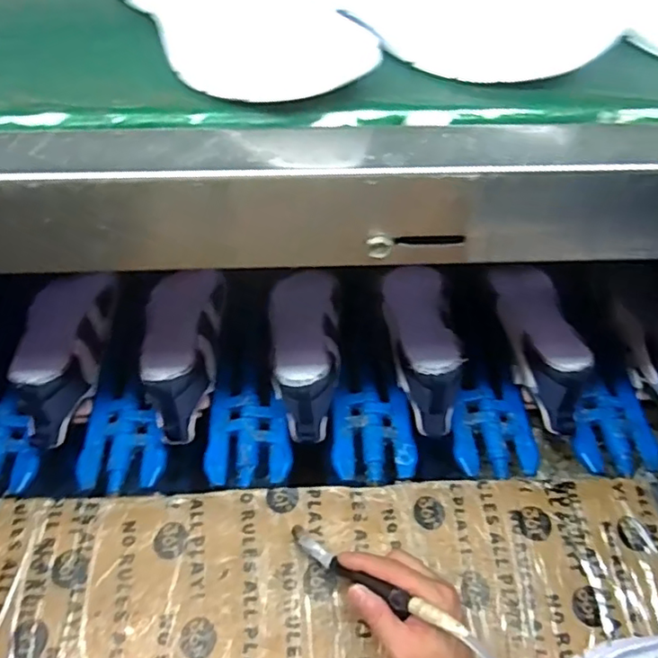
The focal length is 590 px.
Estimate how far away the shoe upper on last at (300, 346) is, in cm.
67.7
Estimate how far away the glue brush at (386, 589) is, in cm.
49.5
